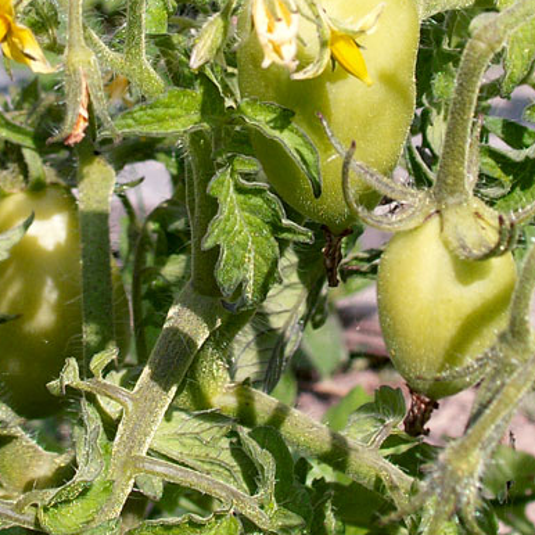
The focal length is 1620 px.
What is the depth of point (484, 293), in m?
0.33
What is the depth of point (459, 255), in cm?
32.8
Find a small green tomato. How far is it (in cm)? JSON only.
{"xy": [338, 88], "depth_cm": 33.8}
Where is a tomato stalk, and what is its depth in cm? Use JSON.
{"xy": [171, 338], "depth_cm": 38.7}
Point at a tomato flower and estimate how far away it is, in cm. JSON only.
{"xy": [288, 25], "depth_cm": 32.1}
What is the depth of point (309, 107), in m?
0.34
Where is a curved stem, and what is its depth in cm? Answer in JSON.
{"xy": [313, 438], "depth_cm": 40.9}
